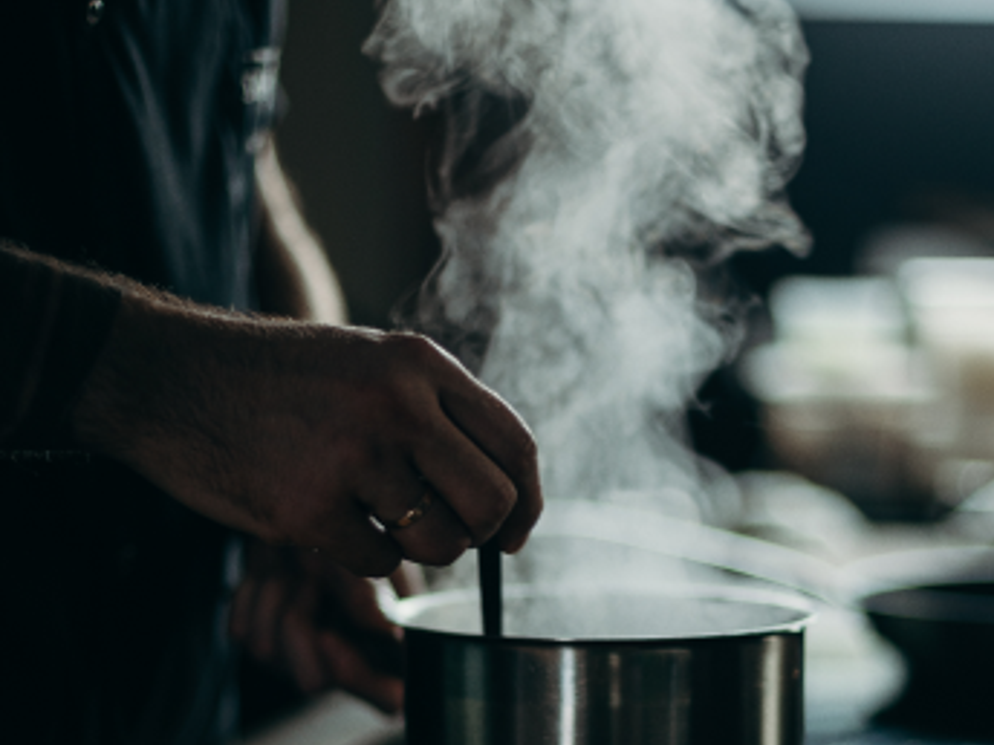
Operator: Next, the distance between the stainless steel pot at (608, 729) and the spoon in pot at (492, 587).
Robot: 9.2 cm
